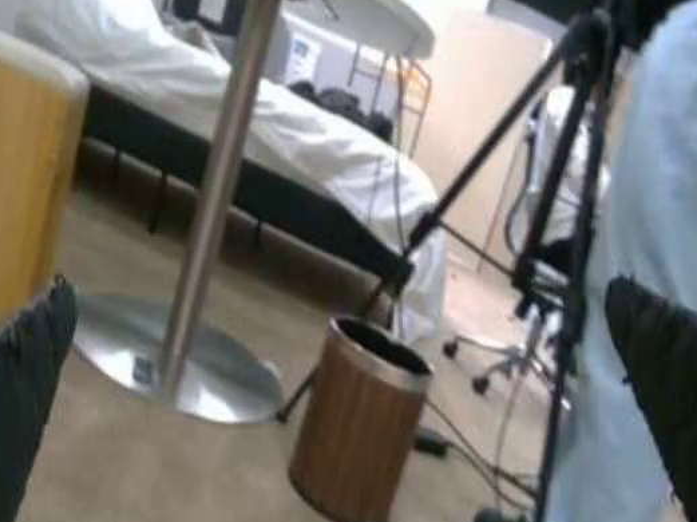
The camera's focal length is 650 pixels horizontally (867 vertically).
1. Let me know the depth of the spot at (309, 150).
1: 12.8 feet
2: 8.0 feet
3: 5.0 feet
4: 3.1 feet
2
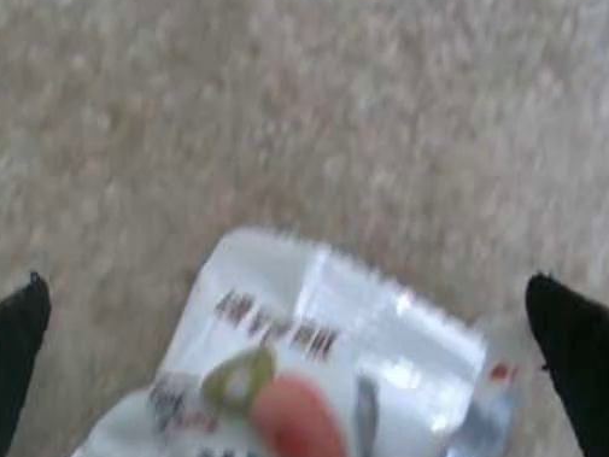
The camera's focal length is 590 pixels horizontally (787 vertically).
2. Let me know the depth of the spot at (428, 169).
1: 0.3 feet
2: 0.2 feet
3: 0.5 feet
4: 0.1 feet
3
